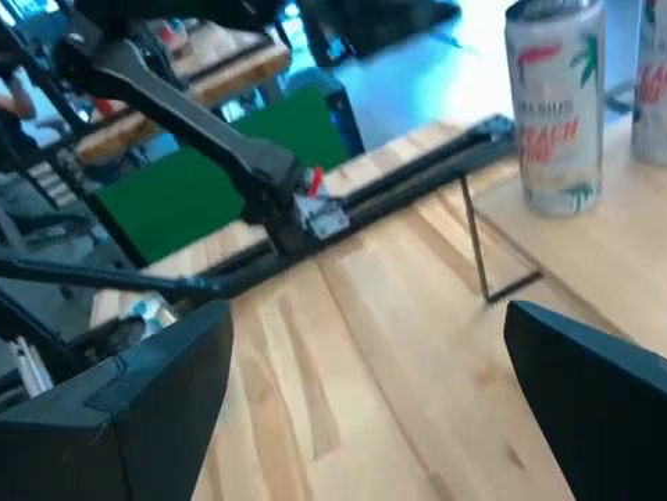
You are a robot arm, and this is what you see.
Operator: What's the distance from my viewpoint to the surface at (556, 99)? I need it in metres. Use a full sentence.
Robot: The distance between the lens and the surface at (556, 99) is 0.274 m.
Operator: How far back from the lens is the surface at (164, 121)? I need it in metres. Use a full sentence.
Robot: The camera sees the surface at (164, 121) at a depth of 0.556 m.
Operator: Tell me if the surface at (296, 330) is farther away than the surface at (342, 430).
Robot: Yes.
